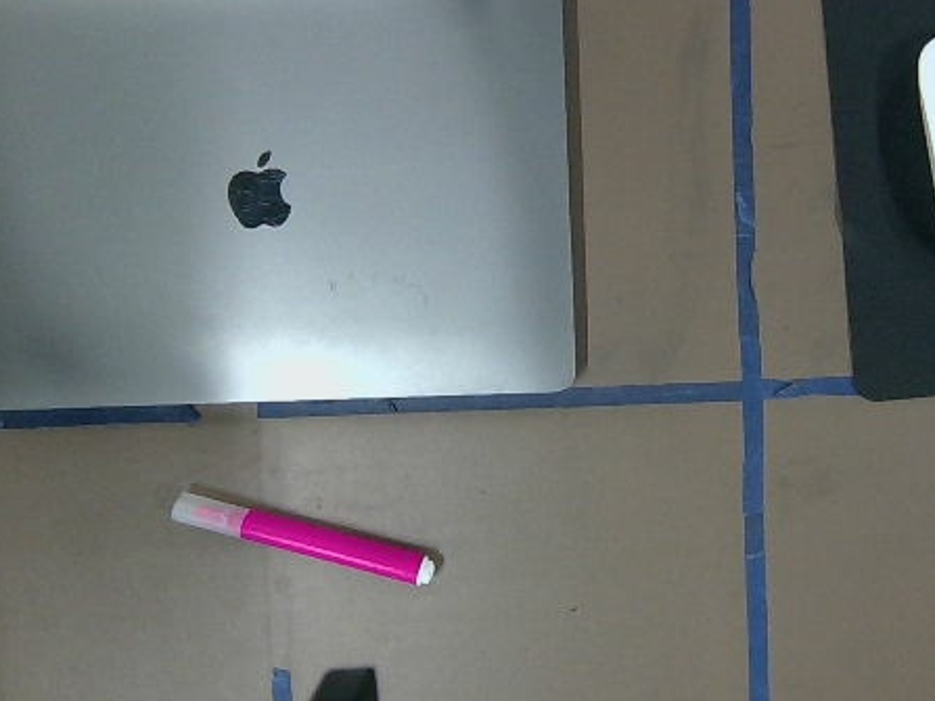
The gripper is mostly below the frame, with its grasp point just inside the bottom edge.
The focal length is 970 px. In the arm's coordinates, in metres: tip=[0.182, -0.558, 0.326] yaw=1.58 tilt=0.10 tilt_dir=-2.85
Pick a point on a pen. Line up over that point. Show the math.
Pen: pixel (272, 530)
Going straight down, the gripper lands at: (642, 439)
Offset right in the image ≈ -0.186 m
Offset up in the image ≈ -0.041 m
Image right, in the arm's axes = (cos(yaw), sin(yaw)) = (cos(1.58), sin(1.58)) = (-0.009, 1.000)
Image up, in the arm's axes = (-sin(yaw), cos(yaw)) = (-1.000, -0.009)
Move = offset right × image right + offset up × image up = -0.186 × (-0.009, 1.000) + (-0.041) × (-1.000, -0.009) = (0.043, -0.186) m
Goal = tip + move = (0.182, -0.558) + (0.043, -0.186) = (0.225, -0.744) m
Distance to move = √(0.043² + (-0.186)²) = 0.191 m
Lined up before the move (within 0.02 m)? 0.191 ≥ 0.02, so no
